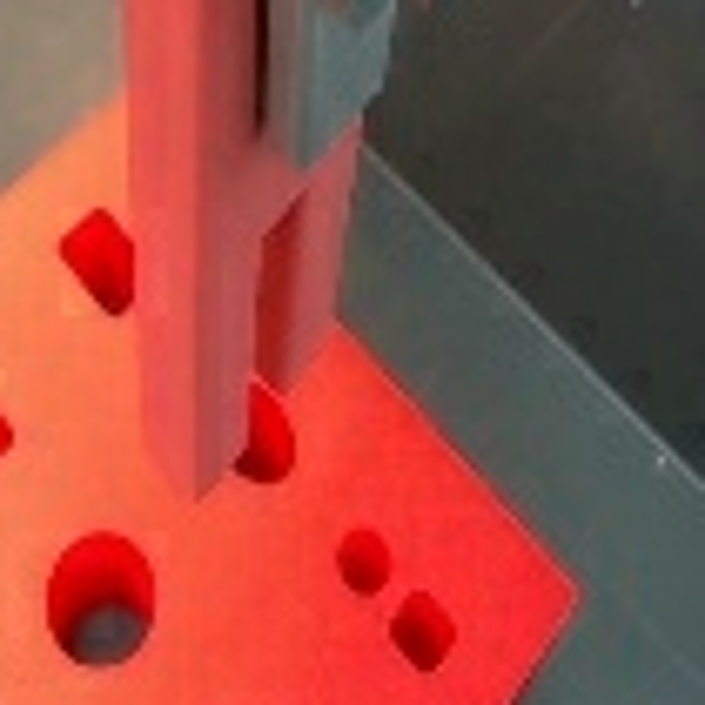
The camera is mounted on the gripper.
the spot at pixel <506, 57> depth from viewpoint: 436 millimeters
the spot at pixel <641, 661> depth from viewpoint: 417 millimeters
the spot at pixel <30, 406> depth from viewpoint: 363 millimeters
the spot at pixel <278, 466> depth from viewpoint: 392 millimeters
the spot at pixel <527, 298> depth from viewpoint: 474 millimeters
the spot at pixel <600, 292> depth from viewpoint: 449 millimeters
